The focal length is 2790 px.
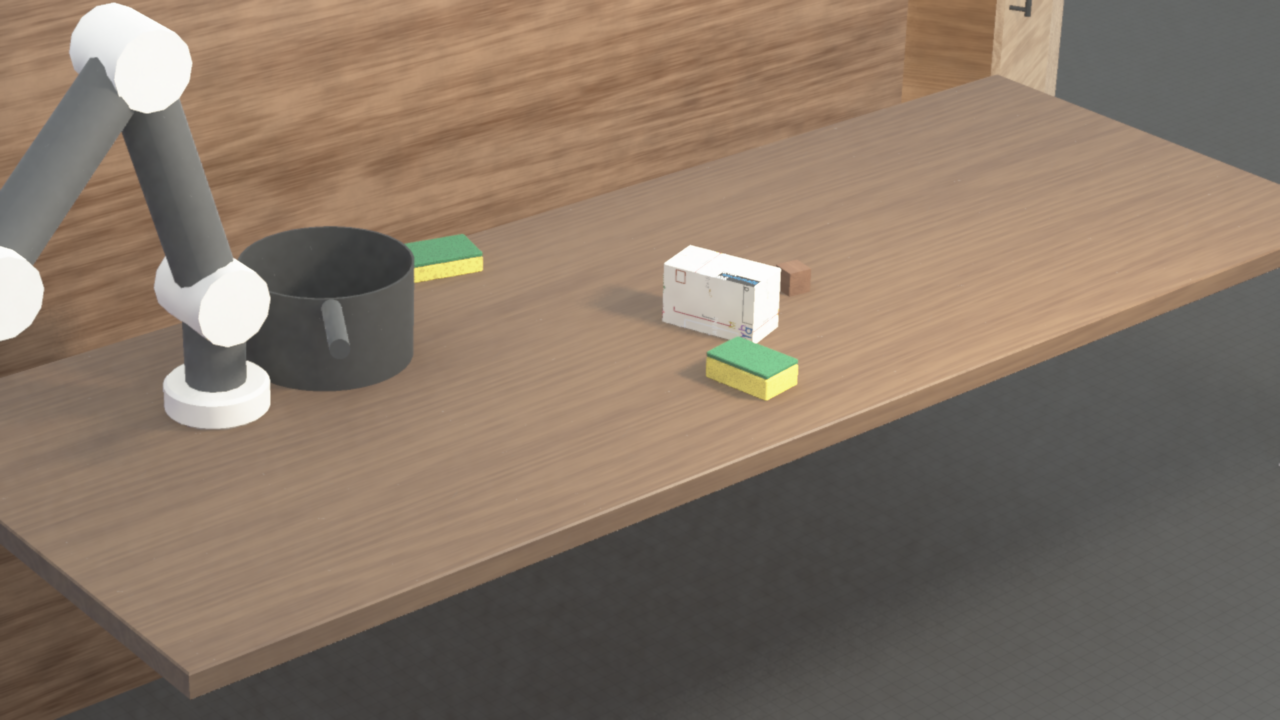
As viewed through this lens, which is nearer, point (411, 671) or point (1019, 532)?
point (411, 671)

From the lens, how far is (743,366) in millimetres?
3125

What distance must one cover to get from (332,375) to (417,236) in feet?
2.11

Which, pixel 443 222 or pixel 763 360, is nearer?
pixel 763 360

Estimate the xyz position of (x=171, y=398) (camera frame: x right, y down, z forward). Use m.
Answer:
(-0.508, 0.042, 3.032)

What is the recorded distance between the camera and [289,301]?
3.07 m

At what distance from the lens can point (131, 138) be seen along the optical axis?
9.412 feet

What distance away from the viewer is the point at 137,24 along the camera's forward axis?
280.7 centimetres

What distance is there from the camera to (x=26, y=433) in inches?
118.65

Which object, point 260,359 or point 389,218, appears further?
point 389,218

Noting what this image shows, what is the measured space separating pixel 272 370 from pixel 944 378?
760mm

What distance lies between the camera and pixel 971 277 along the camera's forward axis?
11.257 ft

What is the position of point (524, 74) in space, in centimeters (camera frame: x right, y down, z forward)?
(-15.5, -38.3, 374.4)

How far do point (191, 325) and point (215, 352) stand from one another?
4.5cm

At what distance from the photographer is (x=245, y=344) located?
10.006 feet

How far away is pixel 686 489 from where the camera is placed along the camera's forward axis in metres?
2.96

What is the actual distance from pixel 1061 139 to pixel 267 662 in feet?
5.33
